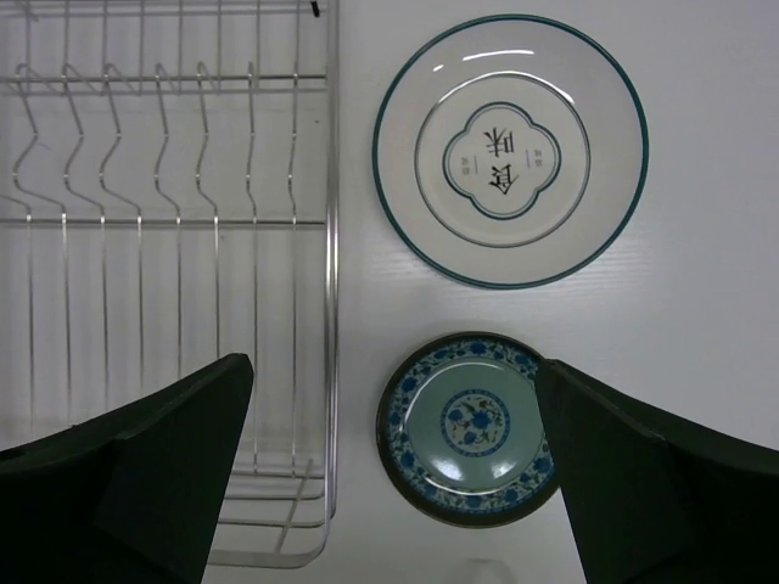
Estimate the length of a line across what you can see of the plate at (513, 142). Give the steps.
Actual size ≈ 20.8 cm
Edges: (373, 151), (648, 151)
Apparent size = 648 − 373 = 275 px
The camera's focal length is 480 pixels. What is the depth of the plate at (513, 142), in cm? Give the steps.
Depth = focal length × actual size ÷ apparent size = 480 × 20.8 ÷ 275 = 36.3 cm
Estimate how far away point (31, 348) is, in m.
0.396
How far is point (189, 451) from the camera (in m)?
0.105
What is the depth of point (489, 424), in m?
0.373
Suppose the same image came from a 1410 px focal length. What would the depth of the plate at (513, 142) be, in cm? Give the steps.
Depth = focal length × actual size ÷ apparent size = 1410 × 20.8 ÷ 275 = 106.6 cm
